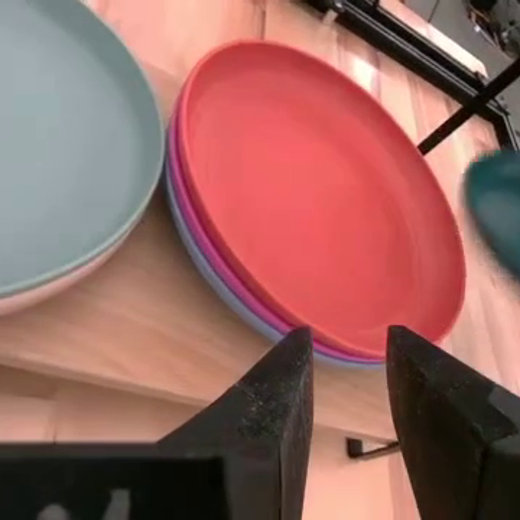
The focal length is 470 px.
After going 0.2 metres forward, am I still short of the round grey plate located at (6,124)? No
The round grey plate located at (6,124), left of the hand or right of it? Left
